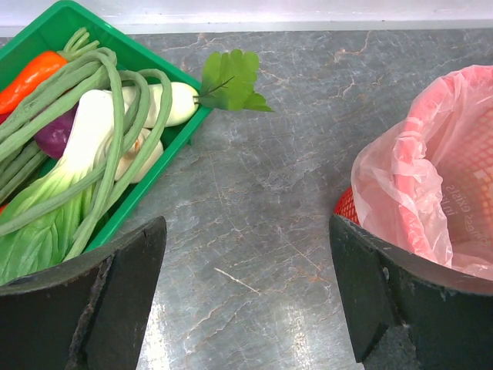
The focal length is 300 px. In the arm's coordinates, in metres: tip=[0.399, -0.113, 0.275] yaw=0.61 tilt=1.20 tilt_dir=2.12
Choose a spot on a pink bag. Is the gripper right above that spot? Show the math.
Pink bag: at (421, 180)
Spot straight below the gripper: (220, 264)
Gap right in the image: about 0.135 m
Gap up in the image: about 0.043 m
Image right, in the arm's axes = (cos(yaw), sin(yaw)) = (cos(0.61), sin(0.61)) = (0.820, 0.573)
Image up, in the arm's axes = (-sin(yaw), cos(yaw)) = (-0.573, 0.820)
Move = gap right * image right + gap up * image up = 0.135 * (0.820, 0.573) + 0.043 * (-0.573, 0.820) = (0.086, 0.113) m
Goal = tip + move = (0.399, -0.113) + (0.086, 0.113) = (0.485, 0.000) m
Distance to move = sqrt(0.086^2 + 0.113^2) = 0.142 m
Lined up (within 0.02 m)? 0.142 >= 0.02, so no
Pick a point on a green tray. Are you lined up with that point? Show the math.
Green tray: at (48, 32)
Spot straight below the gripper: (220, 264)
Gap right in the image: about -0.232 m
Gap up in the image: about 0.286 m
Image right, in the arm's axes = (cos(yaw), sin(yaw)) = (cos(0.61), sin(0.61)) = (0.820, 0.573)
Image up, in the arm's axes = (-sin(yaw), cos(yaw)) = (-0.573, 0.820)
Move = gap right * image right + gap up * image up = -0.232 * (0.820, 0.573) + 0.286 * (-0.573, 0.820) = (-0.354, 0.102) m
Goal = tip + move = (0.399, -0.113) + (-0.354, 0.102) = (0.045, -0.011) m
Distance to move = sqrt((-0.354)^2 + 0.102^2) = 0.368 m
Lined up (within 0.02 m)? 0.368 >= 0.02, so no
